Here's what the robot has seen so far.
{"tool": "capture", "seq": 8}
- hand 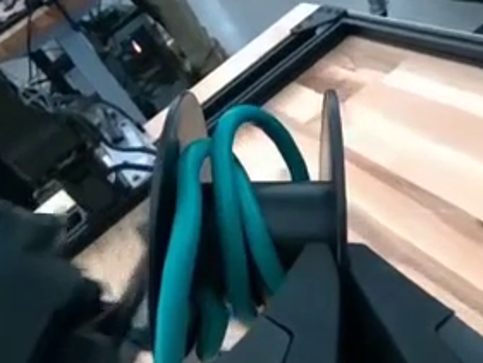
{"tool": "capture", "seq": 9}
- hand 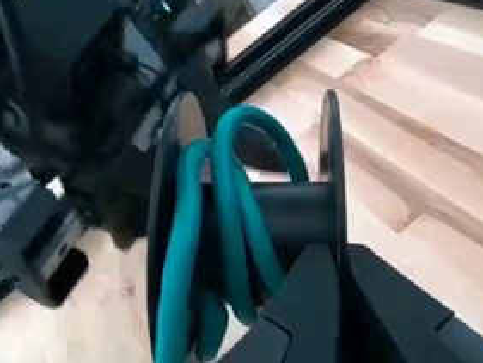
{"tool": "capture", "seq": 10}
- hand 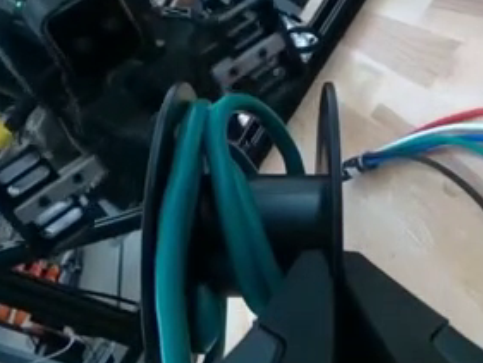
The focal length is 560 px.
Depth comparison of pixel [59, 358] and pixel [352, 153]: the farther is pixel [59, 358].
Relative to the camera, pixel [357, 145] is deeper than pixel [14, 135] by 8 in.
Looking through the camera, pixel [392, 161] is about 17 in away.
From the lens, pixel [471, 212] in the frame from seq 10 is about 13 in away.
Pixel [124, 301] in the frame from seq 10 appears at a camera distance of 30 in.
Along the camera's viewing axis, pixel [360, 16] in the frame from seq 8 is 27 in out.
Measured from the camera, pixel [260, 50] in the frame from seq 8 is 31 in away.
